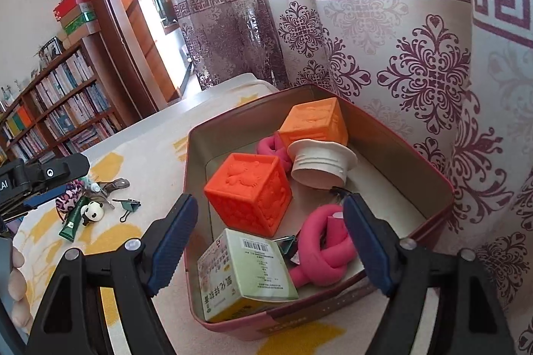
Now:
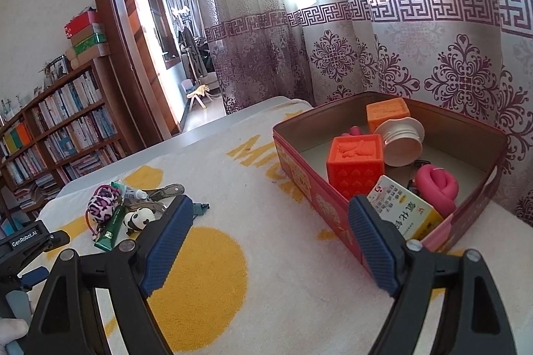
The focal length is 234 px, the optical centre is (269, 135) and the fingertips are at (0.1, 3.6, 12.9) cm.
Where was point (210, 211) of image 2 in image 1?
[140, 209]
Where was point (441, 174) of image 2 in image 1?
[339, 225]
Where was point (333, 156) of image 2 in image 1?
[215, 180]
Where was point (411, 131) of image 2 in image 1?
[322, 159]
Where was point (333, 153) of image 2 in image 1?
[217, 176]
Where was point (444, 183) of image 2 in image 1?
[338, 238]
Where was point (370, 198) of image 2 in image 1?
[209, 249]
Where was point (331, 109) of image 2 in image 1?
[259, 107]
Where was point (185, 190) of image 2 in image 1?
[131, 183]
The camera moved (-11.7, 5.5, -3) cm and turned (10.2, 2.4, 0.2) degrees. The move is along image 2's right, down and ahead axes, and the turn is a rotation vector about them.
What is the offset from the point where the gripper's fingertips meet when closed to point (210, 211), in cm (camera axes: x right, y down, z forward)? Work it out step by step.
In image 1: (140, 209)
Lens distortion: too large to triangulate
Depth ≈ 27.8 cm
Right of the camera ≈ -7.5 cm
Down from the camera ≈ 9.7 cm
Offset = (right, down, depth) - fingertips = (-7.5, 9.7, 27.8) - (0.1, 3.6, 12.9) = (-7.6, 6.1, 14.9) cm
Between the fingers? no
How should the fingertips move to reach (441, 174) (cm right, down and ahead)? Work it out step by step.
In image 1: (339, 225)
Lens distortion: too large to triangulate
Depth ≈ 17.4 cm
Right of the camera ≈ 16.3 cm
Down from the camera ≈ 3.7 cm
Offset = (right, down, depth) - fingertips = (16.3, 3.7, 17.4) - (0.1, 3.6, 12.9) = (16.2, 0.1, 4.5) cm
Between the fingers? no
